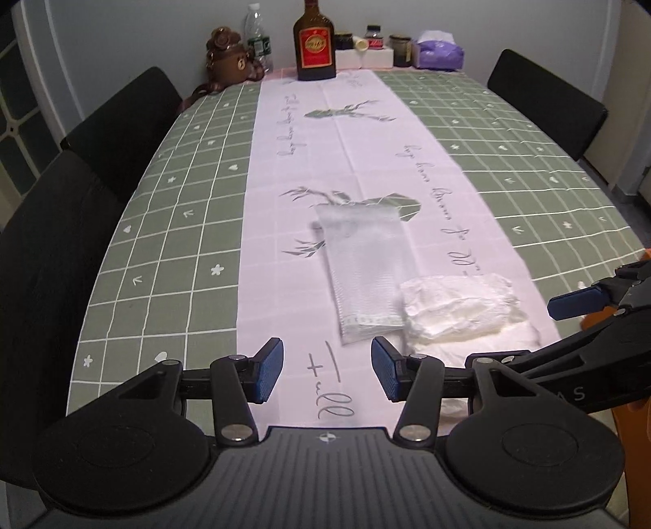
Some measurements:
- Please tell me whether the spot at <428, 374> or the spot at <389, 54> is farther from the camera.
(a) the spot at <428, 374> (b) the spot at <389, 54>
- b
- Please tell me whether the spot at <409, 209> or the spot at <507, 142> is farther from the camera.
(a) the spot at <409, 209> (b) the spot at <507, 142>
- b
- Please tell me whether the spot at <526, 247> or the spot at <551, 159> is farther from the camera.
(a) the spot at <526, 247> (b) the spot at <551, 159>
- b
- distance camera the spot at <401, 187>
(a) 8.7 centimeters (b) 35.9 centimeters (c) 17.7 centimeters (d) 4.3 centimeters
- b
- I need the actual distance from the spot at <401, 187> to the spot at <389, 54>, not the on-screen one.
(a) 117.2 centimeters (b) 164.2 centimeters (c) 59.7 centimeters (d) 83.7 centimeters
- c
